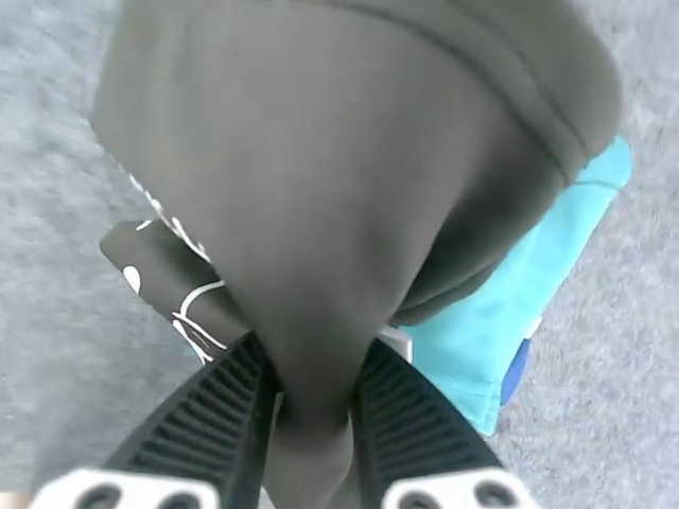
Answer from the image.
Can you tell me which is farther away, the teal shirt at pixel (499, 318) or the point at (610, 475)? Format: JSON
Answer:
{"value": "point at (610, 475)"}
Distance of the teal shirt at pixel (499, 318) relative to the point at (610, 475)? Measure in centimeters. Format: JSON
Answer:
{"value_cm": 21.7}
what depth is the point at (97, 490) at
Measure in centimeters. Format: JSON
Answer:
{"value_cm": 7.0}
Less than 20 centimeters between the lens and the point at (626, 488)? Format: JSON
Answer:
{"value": false}
